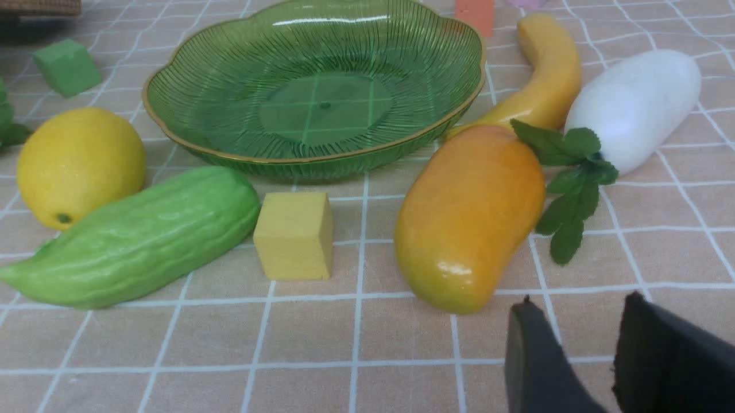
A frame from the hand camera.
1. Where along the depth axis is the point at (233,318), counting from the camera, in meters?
Maybe 0.270 m.
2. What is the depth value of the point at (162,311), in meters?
About 0.276 m from the camera.
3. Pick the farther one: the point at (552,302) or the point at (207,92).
The point at (207,92), I'd say.
